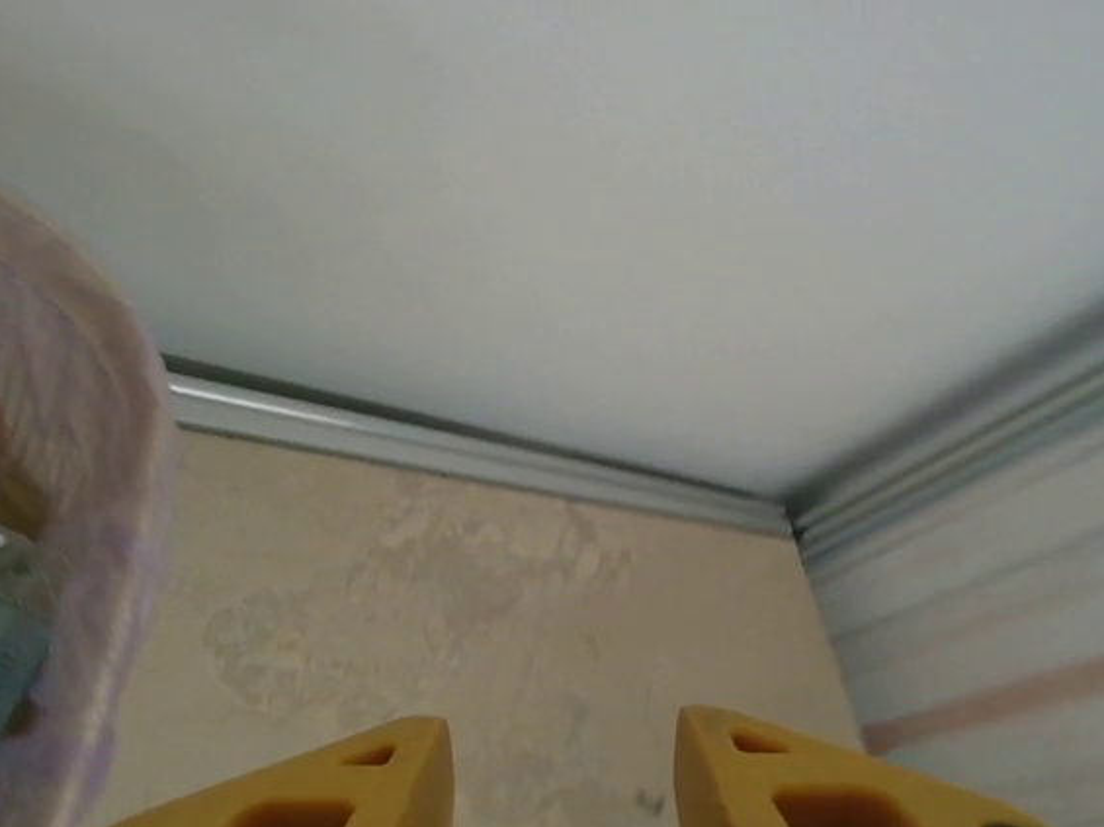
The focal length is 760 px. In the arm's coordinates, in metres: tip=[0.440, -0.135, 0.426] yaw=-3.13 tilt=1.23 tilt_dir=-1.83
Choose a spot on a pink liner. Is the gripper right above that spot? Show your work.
Pink liner: pixel (100, 450)
Spot straight below the gripper: below the picture
Error right in the picture ≈ -0.065 m
Error up in the picture ≈ 0.110 m
Picture right, in the arm's axes = (cos(yaw), sin(yaw)) = (cos(-3.13), sin(-3.13)) = (-1.000, -0.012)
Picture up, in the arm's axes = (-sin(yaw), cos(yaw)) = (0.012, -1.000)
Move = error right · picture right + error up · picture up = -0.065 · (-1.000, -0.012) + 0.110 · (0.012, -1.000) = (0.066, -0.109) m
Goal = tip + move = (0.440, -0.135) + (0.066, -0.109) = (0.506, -0.244) m
Distance to move = √(0.066² + (-0.109)²) = 0.127 m
Lined up (within 0.02 m)? 0.127 ≥ 0.02, so no
